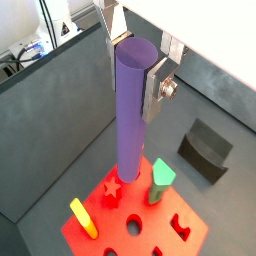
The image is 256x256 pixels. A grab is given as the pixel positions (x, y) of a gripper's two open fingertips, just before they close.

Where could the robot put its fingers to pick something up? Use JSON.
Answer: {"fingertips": [[75, 228], [92, 207]]}

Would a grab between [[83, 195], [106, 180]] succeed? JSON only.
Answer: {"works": false, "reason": "slips"}

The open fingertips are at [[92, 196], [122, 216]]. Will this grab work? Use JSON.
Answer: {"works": false, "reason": "blocked"}

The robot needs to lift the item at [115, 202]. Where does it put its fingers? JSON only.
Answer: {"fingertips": [[101, 197], [125, 190]]}

